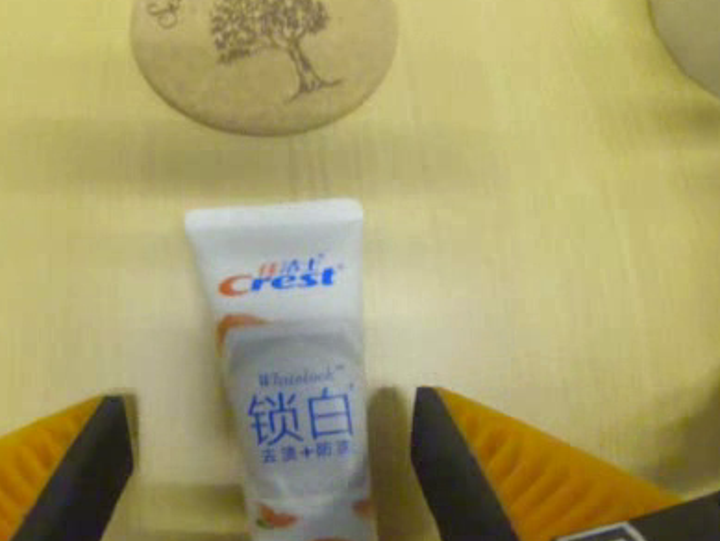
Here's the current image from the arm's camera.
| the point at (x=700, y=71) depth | 21.9cm |
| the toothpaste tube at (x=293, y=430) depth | 14.9cm |
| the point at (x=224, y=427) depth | 16.8cm |
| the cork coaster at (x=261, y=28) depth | 18.8cm |
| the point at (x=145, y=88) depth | 17.9cm |
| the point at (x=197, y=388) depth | 16.8cm |
